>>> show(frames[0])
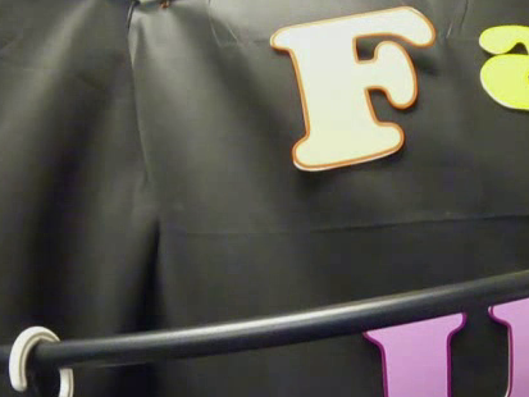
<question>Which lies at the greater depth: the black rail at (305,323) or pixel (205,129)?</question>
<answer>Pixel (205,129)</answer>
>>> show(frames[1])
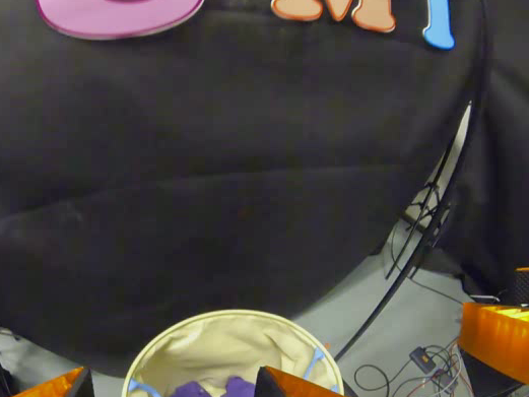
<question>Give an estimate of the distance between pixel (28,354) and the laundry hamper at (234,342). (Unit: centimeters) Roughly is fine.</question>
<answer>77 cm</answer>
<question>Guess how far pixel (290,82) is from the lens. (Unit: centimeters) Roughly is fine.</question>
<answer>53 cm</answer>
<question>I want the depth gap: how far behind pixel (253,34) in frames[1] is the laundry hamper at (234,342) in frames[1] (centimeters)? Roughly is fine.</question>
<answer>17 cm</answer>
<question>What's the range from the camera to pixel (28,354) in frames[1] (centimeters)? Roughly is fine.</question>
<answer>75 cm</answer>
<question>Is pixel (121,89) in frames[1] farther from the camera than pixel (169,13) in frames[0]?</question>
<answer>No</answer>
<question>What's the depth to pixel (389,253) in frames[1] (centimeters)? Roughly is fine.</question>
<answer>148 cm</answer>
